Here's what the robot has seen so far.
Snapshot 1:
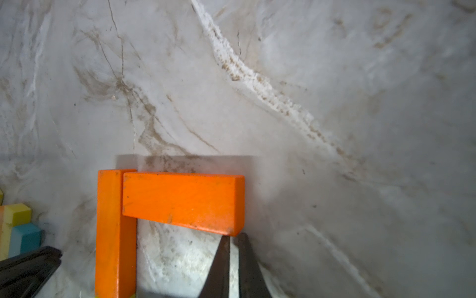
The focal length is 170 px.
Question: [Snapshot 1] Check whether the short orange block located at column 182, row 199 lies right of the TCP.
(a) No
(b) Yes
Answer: (a)

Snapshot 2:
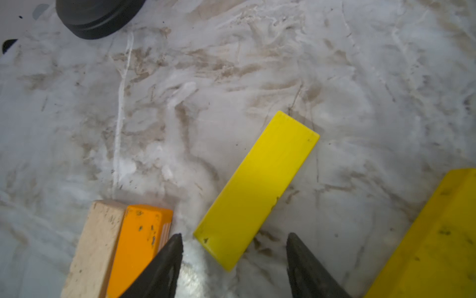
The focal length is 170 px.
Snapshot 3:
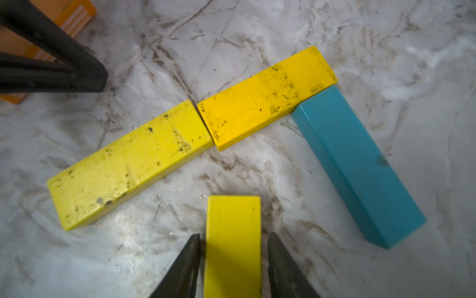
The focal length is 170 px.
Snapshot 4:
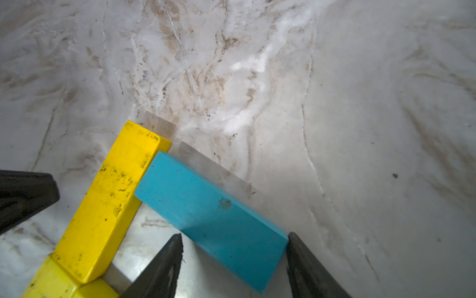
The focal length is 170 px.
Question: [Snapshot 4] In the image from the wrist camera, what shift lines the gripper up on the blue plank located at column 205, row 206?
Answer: 1.7 centimetres to the left / 1.9 centimetres up

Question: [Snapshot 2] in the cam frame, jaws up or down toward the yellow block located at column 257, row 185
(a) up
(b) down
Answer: (a)

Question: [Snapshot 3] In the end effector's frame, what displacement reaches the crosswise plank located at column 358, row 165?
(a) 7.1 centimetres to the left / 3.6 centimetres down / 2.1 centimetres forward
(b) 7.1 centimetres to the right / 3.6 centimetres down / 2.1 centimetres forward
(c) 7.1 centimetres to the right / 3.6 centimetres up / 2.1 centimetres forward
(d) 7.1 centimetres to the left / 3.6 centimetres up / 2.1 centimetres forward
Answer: (c)

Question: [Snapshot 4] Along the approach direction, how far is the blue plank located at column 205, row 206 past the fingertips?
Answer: 0.8 centimetres

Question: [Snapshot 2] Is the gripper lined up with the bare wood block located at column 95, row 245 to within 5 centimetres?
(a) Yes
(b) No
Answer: (b)

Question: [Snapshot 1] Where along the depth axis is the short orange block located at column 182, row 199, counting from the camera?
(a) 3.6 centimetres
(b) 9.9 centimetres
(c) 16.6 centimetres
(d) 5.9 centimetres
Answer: (b)

